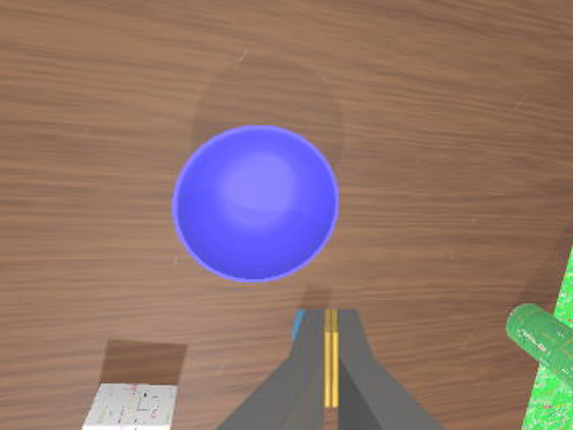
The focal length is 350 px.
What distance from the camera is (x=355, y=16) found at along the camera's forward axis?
0.280 metres

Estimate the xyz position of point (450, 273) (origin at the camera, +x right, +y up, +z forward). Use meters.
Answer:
(0.187, -0.066, 0.380)

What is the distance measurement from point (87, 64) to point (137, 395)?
0.922 ft

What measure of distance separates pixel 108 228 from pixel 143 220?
0.089 ft

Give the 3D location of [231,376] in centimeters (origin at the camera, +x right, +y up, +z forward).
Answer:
(-5.2, -16.0, 36.9)

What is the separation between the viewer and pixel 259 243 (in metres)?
0.318

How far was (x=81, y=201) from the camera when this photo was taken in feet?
0.965

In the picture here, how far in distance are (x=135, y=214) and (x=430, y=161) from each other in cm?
27.6

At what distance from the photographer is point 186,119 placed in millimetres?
286

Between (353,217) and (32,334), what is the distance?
29.1cm

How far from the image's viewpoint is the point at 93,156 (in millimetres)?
285

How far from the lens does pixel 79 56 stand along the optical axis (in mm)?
262

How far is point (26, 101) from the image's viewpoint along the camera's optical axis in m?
0.267

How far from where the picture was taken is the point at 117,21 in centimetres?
25.8
